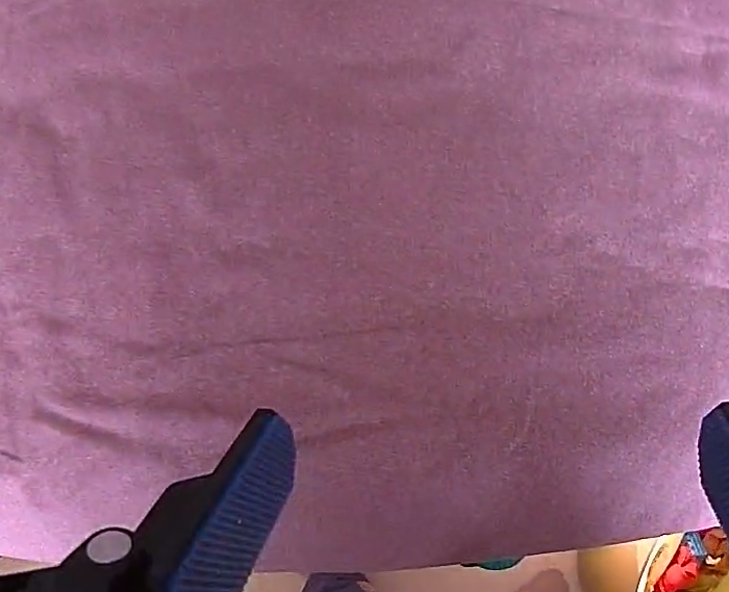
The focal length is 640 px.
Q: How much distance separates the camera from the pink bed sheet at (337, 25), in mm? Roughly is fine. Say it as you would aloud.
A: four hundred twenty-three millimetres
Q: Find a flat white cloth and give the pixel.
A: no flat white cloth visible
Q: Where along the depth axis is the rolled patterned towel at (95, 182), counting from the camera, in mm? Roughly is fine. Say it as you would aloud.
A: not found
